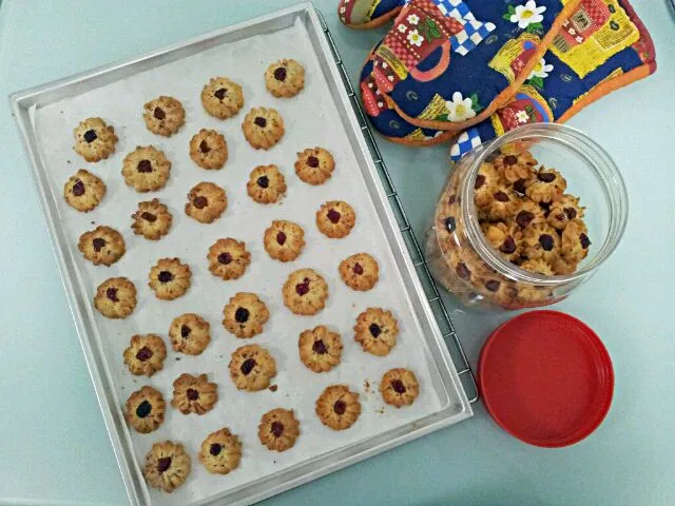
Question: Hey, how wide's the glass jar filled with cookies at (x=527, y=219)?
Answer: 105 millimetres.

Question: What's the grasp width for the red plastic lid at (x=546, y=378)?
Answer: 93 millimetres.

Question: Would the jar rim at (x=590, y=159) make it through a 210 millimetres-wide passage? Yes or no?
Answer: Yes.

Question: How far does the camera sit from the jar rim at (x=590, y=159)?
Answer: 558 millimetres.

